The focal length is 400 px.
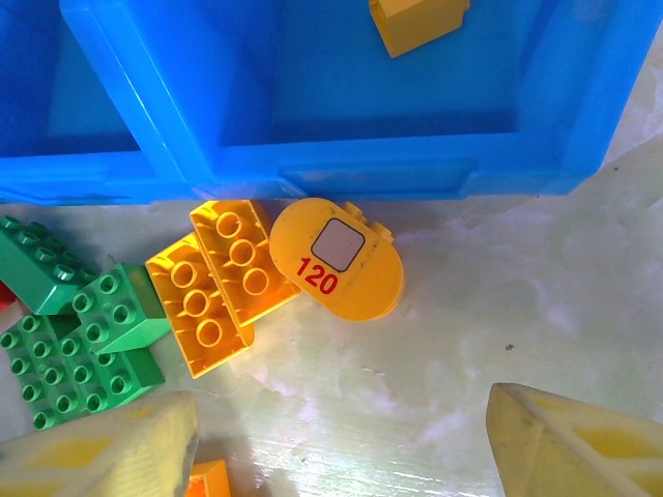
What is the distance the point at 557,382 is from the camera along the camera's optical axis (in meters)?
0.17

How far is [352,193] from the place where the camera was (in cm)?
17.7

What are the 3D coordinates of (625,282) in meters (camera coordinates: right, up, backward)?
(0.128, -0.014, -0.175)

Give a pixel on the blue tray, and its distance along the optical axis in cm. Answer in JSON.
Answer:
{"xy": [342, 171], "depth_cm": 15.5}

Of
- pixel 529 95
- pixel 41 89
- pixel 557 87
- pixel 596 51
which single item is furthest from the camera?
pixel 41 89

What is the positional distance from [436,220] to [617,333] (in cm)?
9.2

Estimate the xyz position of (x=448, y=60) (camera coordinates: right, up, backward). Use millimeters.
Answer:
(58, 96, -203)

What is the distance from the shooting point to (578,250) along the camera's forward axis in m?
0.18

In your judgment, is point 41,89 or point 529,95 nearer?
point 529,95

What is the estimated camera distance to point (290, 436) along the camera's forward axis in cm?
19.8

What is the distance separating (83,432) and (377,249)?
0.12 meters

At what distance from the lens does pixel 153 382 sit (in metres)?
0.21

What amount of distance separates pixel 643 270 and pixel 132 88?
0.22 metres

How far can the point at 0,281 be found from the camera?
23.1 cm

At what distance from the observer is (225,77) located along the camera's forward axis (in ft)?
0.56

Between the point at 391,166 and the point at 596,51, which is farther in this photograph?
the point at 391,166

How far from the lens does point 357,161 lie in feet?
0.50

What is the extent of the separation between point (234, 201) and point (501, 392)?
5.96 inches
